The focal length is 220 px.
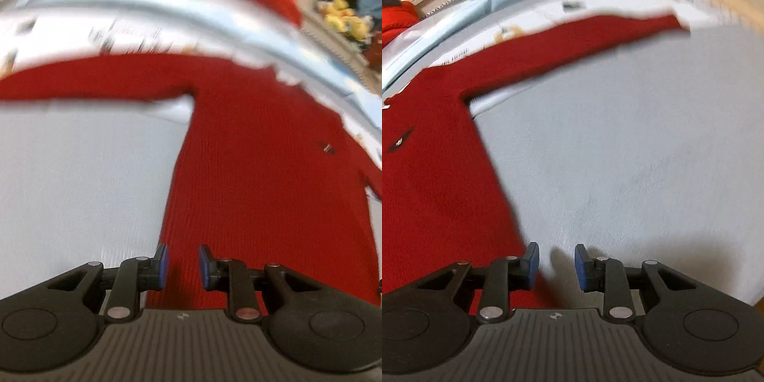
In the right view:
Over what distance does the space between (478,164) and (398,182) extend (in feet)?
0.422

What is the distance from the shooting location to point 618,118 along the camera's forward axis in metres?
0.241

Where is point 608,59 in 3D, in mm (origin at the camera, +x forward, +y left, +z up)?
(282, -55, 194)

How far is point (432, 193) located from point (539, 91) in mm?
192

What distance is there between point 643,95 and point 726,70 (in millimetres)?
174

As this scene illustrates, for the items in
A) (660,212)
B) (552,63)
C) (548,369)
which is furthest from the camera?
(552,63)

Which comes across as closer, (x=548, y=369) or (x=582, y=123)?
(x=548, y=369)

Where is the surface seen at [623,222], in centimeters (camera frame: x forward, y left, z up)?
(19.9, -4.7, -2.9)

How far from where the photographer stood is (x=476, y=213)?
0.214 metres

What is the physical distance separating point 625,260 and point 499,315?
0.498ft

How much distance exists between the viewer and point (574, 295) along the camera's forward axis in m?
0.182

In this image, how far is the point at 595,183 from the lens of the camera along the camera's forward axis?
0.217 metres

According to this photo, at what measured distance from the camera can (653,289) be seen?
7.3 centimetres

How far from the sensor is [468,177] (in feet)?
0.764

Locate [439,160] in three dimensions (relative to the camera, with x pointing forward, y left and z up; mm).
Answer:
(243, 169, 40)

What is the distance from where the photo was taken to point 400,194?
226 mm

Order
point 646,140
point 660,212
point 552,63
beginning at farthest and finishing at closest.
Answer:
1. point 552,63
2. point 646,140
3. point 660,212

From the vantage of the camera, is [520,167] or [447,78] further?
[447,78]

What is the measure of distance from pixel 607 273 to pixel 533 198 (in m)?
0.150

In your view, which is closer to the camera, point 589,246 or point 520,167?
point 589,246

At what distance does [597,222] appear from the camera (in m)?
0.204

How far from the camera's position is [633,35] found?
0.936ft

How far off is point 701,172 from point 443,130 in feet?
1.075
